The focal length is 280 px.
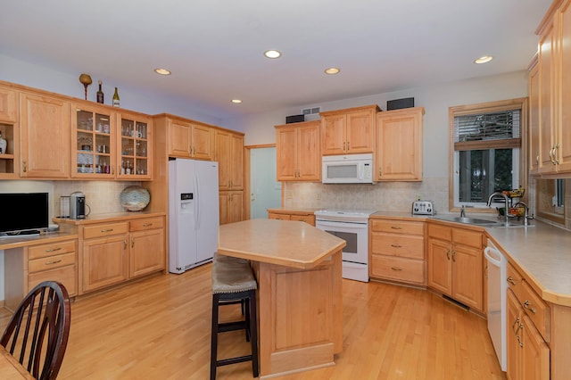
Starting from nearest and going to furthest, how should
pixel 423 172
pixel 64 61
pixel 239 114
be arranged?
pixel 64 61, pixel 423 172, pixel 239 114

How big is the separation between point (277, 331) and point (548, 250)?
5.83 ft

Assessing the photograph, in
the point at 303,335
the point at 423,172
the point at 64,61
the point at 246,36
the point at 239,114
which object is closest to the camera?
the point at 303,335

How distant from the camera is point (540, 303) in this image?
1.22m

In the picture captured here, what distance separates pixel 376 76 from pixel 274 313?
298cm

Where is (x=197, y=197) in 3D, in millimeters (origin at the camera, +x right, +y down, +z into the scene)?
(-1343, 116, 4309)

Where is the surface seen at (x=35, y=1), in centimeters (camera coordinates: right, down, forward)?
(-181, -137, 204)

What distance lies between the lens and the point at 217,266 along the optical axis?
2203mm

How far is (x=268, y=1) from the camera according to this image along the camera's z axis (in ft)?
6.73

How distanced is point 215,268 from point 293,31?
209 cm

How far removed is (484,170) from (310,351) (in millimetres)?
3216

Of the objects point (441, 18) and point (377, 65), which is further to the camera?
point (377, 65)

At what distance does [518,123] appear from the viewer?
3395mm

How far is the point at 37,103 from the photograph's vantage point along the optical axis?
9.62 feet

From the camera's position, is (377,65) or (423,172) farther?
(423,172)

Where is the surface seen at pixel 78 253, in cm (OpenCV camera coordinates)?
(-228, 71, 312)

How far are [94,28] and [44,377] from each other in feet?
8.58

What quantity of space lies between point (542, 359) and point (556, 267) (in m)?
0.49

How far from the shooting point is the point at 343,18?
7.41ft

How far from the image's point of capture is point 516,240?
6.67ft

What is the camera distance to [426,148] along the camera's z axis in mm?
3854

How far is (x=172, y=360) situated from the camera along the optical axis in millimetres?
2092

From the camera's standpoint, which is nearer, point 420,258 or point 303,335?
point 303,335
